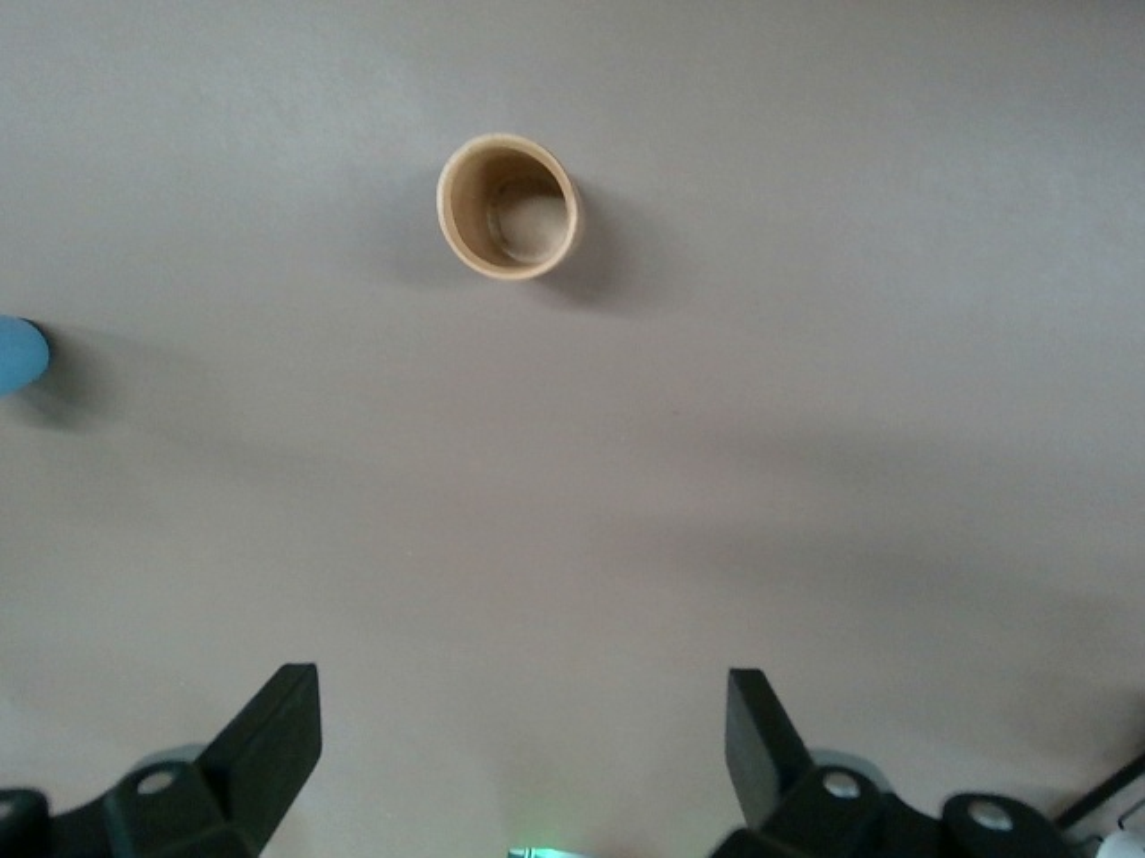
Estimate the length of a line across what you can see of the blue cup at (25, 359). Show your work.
Actual span ≈ 5.2 cm
Edge pixels: (25, 320), (25, 385)
Span in the image = 385 − 320 = 65 px
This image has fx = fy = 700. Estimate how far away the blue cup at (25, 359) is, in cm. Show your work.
Distance = focal length × actual span ÷ span in the image = 700 × 5.2 ÷ 65 = 56.0 cm
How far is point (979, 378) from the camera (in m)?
0.526
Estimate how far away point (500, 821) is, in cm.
66.4
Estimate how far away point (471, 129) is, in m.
0.501
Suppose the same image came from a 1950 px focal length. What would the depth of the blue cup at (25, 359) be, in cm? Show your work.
Distance = focal length × actual span ÷ span in the image = 1950 × 5.2 ÷ 65 = 156.0 cm
